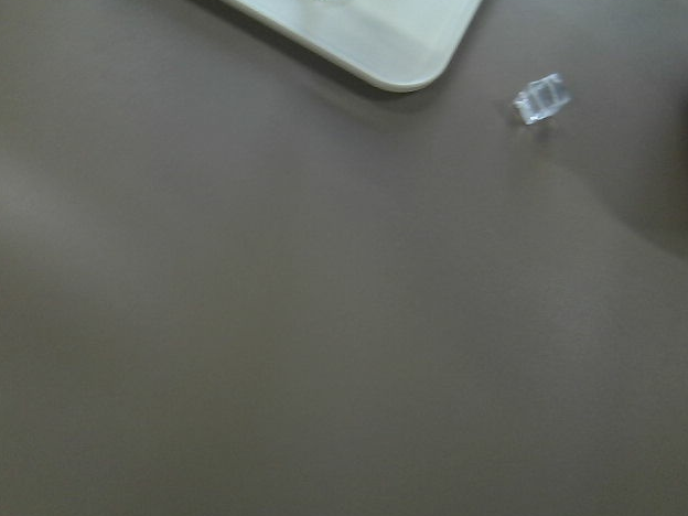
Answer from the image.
Input: What is the depth value of pixel (444,293), in centimetres? No need to be exact. Say it as you would aloud.
Output: thirty centimetres
Input: How long would a straight line from pixel (444,293) to pixel (573,185) be, in centimetres? No need to be exact. Say it as you would aloud.
Output: twelve centimetres
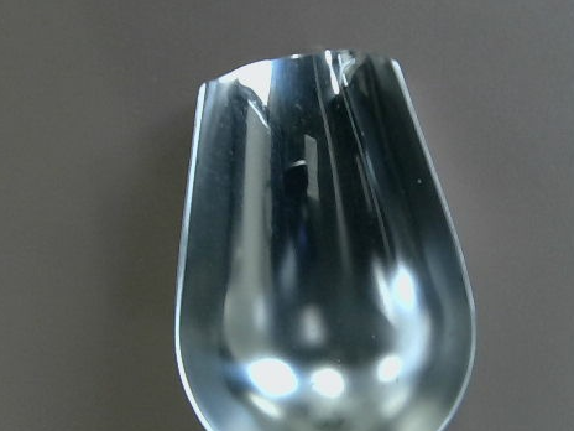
Input: What is the depth value of pixel (521,36), in centimetres? No need to be exact. Say it as you would aloud.
Output: twenty-one centimetres
Input: How long would a straight line from pixel (154,429) to pixel (544,40) be, in centimetres? No need to be exact. Say it as you would aloud.
Output: twenty-two centimetres
